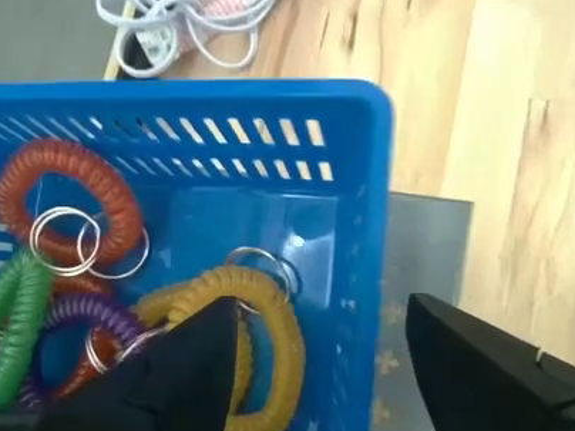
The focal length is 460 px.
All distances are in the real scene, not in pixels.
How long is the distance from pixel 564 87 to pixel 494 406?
29.2 centimetres

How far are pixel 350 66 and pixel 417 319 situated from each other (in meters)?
0.266

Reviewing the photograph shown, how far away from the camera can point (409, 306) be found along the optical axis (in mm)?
105

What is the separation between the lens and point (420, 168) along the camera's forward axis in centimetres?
30.8

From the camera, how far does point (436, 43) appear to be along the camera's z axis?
0.321 m

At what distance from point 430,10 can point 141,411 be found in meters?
0.340

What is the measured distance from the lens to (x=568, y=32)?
0.303 metres

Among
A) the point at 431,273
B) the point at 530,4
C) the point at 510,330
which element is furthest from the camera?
the point at 530,4

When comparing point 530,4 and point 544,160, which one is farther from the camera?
point 530,4

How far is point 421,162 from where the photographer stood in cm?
30.8

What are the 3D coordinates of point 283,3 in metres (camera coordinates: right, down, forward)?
(-0.003, -0.159, 0.352)

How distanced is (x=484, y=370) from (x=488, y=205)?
0.244 meters

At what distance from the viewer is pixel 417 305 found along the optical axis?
100 millimetres

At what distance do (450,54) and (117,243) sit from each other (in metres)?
0.257

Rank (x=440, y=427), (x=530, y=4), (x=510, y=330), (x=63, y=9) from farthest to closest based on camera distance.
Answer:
(x=63, y=9) → (x=530, y=4) → (x=510, y=330) → (x=440, y=427)

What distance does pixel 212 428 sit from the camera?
8.0 centimetres

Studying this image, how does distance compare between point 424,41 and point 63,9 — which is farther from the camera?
point 63,9

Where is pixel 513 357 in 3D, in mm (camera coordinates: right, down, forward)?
(36, 23, 72)

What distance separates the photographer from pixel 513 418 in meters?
0.065

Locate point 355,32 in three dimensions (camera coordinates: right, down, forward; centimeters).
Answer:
(4.8, -13.1, 33.6)

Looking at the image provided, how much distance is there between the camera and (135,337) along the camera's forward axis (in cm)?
16.4

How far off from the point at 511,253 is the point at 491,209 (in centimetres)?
3.0

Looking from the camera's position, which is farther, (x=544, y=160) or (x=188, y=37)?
(x=188, y=37)
